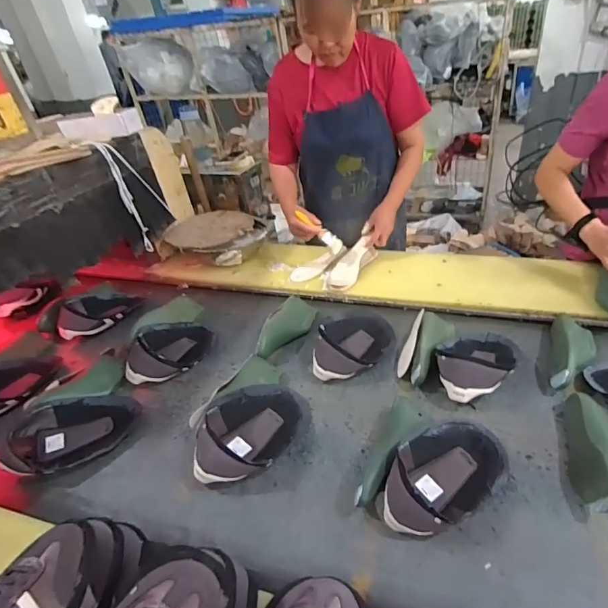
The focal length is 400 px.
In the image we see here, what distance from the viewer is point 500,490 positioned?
620mm

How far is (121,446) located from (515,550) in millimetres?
769

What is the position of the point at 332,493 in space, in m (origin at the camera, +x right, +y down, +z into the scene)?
(0.054, 0.344, 0.692)

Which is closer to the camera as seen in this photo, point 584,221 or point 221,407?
point 221,407

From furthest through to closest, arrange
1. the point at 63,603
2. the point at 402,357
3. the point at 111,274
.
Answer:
the point at 111,274, the point at 402,357, the point at 63,603

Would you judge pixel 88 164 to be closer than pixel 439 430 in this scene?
No

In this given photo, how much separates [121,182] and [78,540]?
38.36 inches

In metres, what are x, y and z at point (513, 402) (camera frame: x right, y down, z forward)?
(0.444, 0.209, 0.784)

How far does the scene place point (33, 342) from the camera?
1182mm

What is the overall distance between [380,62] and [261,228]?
1.979 feet

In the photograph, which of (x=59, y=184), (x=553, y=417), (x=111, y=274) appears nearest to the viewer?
(x=553, y=417)

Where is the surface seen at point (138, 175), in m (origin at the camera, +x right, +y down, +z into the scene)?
(-0.478, -0.368, 1.314)

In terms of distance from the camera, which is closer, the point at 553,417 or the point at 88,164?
the point at 553,417

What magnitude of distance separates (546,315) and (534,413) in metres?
0.323

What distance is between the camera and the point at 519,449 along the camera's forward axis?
0.686 meters

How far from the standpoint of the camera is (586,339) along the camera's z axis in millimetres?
869

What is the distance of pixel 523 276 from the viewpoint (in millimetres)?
1084

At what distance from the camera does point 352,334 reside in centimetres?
100.7

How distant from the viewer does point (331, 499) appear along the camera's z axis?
0.683 metres

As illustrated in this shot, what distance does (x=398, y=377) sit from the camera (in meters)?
0.896

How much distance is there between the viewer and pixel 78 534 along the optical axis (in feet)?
1.842

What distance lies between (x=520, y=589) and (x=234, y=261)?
1.116 metres

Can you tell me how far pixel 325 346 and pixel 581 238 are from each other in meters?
0.715
